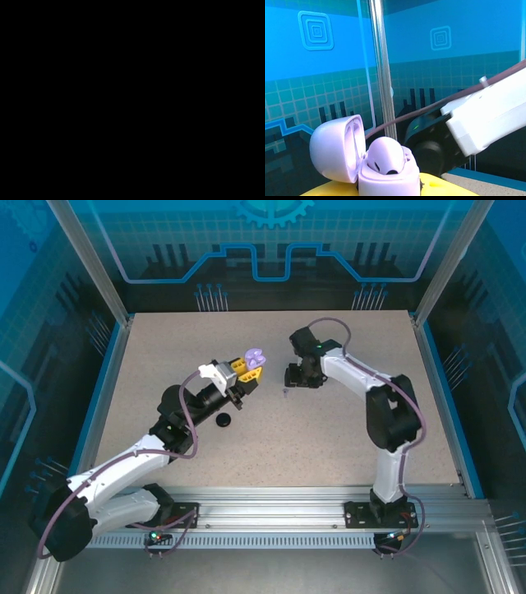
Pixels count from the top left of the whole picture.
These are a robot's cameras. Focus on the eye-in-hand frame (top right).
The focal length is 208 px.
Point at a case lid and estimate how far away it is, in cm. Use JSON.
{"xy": [336, 148], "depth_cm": 6.6}
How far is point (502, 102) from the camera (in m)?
0.216
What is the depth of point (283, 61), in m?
0.579
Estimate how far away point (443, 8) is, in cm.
68.8
